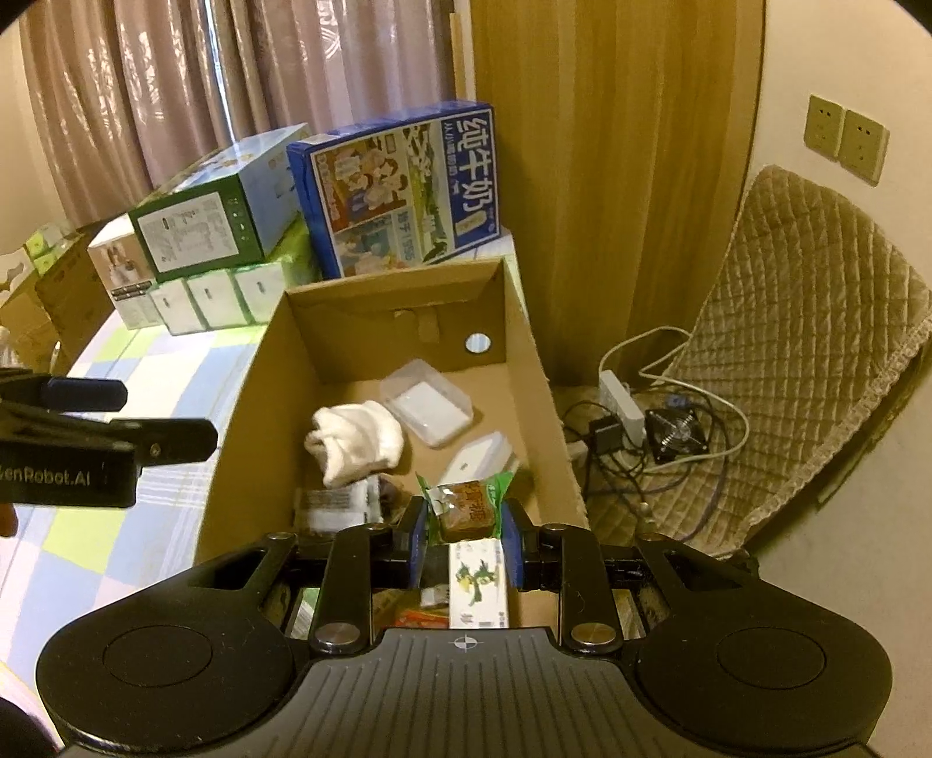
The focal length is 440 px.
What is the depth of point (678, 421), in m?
0.774
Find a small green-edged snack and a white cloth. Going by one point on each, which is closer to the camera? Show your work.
Small green-edged snack: pixel (467, 509), depth ~ 14.8 cm
White cloth: pixel (354, 441), depth ~ 36.0 cm
Depths: 14.8 < 36.0
Closer: small green-edged snack
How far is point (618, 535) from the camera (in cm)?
67.3
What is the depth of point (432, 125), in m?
0.495
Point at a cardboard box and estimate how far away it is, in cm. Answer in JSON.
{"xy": [402, 190], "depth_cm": 53.1}
